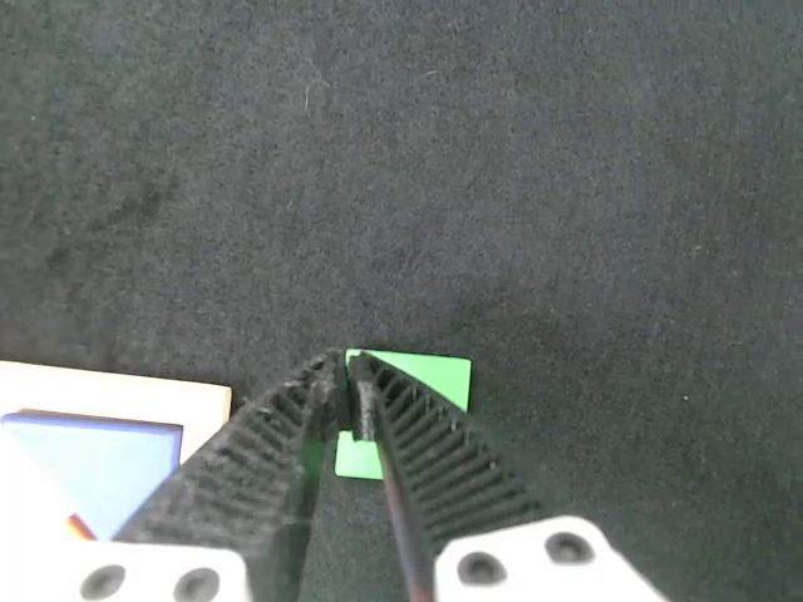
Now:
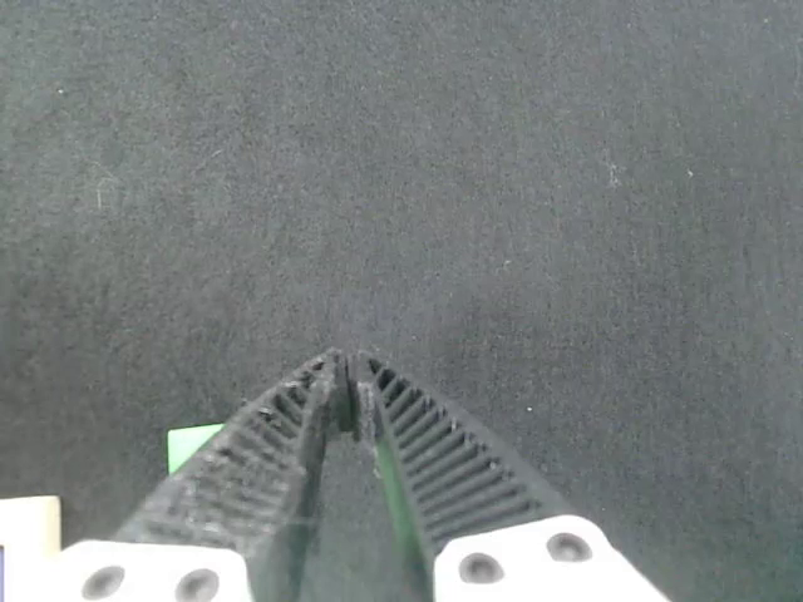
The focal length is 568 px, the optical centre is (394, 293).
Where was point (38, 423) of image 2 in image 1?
[219, 315]
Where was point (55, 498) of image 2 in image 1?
[229, 389]
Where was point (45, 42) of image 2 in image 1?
out of view
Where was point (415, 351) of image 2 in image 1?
[589, 320]
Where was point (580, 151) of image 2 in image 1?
[798, 145]
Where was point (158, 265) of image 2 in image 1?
[355, 182]
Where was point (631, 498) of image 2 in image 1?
[763, 500]
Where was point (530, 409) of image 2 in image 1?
[688, 398]
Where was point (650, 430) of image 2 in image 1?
[796, 441]
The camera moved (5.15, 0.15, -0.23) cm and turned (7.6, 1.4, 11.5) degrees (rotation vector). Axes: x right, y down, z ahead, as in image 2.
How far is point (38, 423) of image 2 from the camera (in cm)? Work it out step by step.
Match in image 1: (219, 315)
Lens distortion: small
Corrected for the turn = (219, 315) rotated by (-7.6, -1.4, -11.5) degrees = (216, 428)
Parallax in x = 216 - 38 = 178 px
Pixels from centre = 216 - 394 = -178 px
Depth = (focal length * move right - pixels from centre * move ahead) / parallax = (568 * 5.15 - (-178) * (-0.23)) / 178 = (2925.2 - 40.94) / 178 = 2884.26 / 178 = 16.2 cm
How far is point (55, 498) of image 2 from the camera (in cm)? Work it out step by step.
Match in image 1: (229, 389)
Lens distortion: small
Corrected for the turn = (229, 389) rotated by (-7.6, -1.4, -11.5) degrees = (239, 504)
Parallax in x = 239 - 55 = 184 px
Pixels from centre = 239 - 394 = -155 px
Depth = (focal length * move right - pixels from centre * move ahead) / parallax = (568 * 5.15 - (-155) * (-0.23)) / 184 = (2925.2 - 35.65) / 184 = 2889.55 / 184 = 15.7 cm
